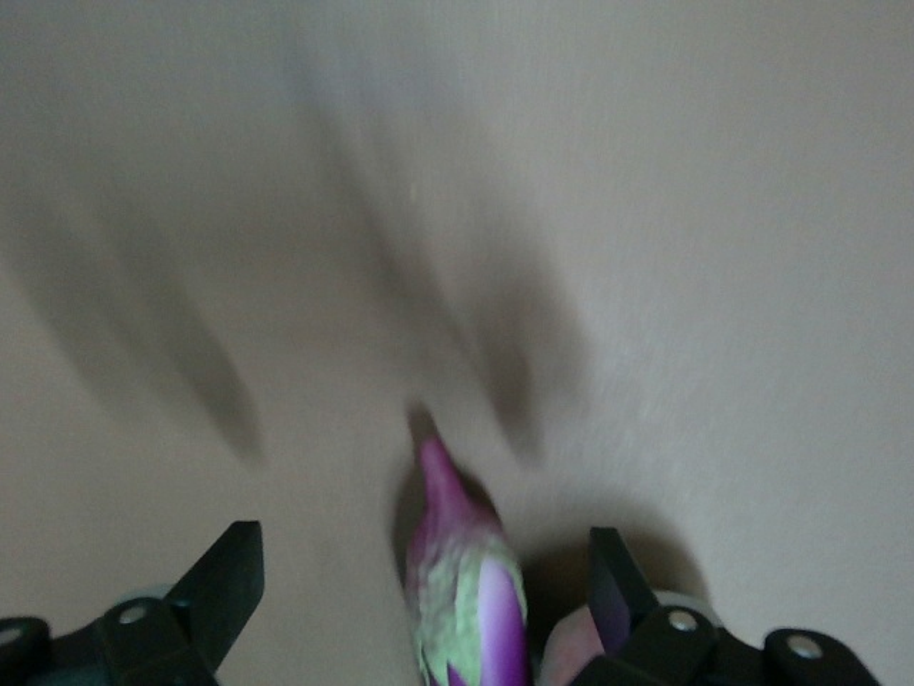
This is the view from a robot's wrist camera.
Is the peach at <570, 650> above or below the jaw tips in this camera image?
below

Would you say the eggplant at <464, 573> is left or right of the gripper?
right

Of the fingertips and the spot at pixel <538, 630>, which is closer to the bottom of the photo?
the spot at pixel <538, 630>

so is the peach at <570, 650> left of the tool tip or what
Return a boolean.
false

